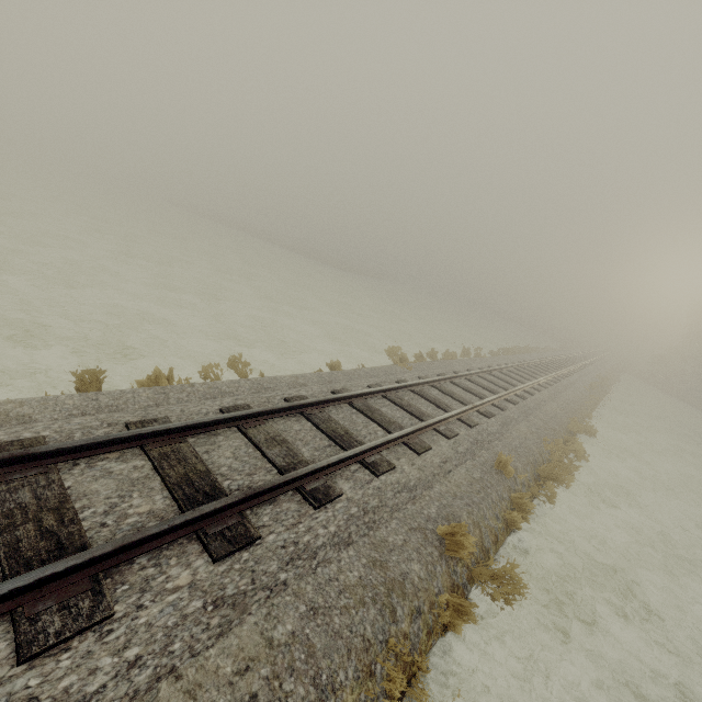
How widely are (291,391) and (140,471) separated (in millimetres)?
3686

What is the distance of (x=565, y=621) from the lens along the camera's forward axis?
5758 millimetres

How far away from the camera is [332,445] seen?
612 centimetres

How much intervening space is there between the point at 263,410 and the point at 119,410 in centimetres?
214

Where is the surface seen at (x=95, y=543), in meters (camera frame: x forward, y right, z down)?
(3.27, -2.37, 1.79)

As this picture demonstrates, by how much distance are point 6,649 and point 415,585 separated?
3752 mm

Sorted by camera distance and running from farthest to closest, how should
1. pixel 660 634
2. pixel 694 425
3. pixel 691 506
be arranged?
pixel 694 425, pixel 691 506, pixel 660 634

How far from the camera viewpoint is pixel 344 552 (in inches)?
169

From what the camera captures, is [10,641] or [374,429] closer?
[10,641]

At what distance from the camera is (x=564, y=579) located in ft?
21.8

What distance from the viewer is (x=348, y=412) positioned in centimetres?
748

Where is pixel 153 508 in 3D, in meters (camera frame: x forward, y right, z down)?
(3.80, -2.14, 1.70)

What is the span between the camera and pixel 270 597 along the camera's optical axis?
11.4 ft

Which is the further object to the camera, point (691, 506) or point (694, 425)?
point (694, 425)

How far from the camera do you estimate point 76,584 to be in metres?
2.85

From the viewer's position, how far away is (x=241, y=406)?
20.4ft

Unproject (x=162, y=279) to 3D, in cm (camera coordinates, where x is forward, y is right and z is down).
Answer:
(1684, -903, -345)

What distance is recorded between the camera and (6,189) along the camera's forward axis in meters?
24.7

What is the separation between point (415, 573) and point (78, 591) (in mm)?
3486

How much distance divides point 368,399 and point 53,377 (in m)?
6.81

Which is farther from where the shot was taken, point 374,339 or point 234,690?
point 374,339

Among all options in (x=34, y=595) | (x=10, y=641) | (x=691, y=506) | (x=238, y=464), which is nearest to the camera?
(x=10, y=641)

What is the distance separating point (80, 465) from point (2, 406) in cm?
176
